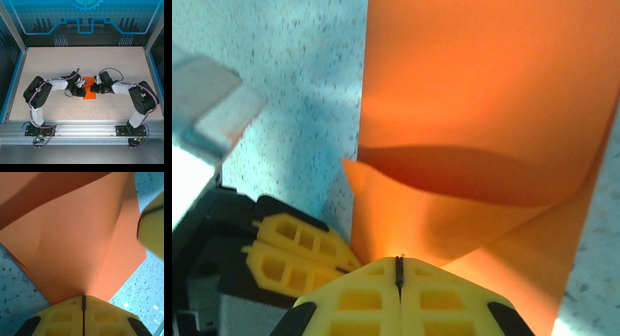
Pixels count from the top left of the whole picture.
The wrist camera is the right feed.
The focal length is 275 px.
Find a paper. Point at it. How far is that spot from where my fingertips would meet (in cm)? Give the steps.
Where the fingertips would meet: pixel (401, 272), depth ≈ 9.3 cm
Paper: pixel (472, 91), depth ≈ 10.2 cm
Ahead = object depth - fingertip depth = 10.2 - 9.3 = 0.9 cm
Right of the fingertips ≈ 2.7 cm
Down from the fingertips ≈ -6.4 cm
Straight-line distance = √(ahead² + right² + down²) = √(0.9² + 2.7² + (-6.4)²) = 7.0 cm
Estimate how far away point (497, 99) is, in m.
0.096
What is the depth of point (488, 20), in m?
0.096
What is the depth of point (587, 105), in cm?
8.0
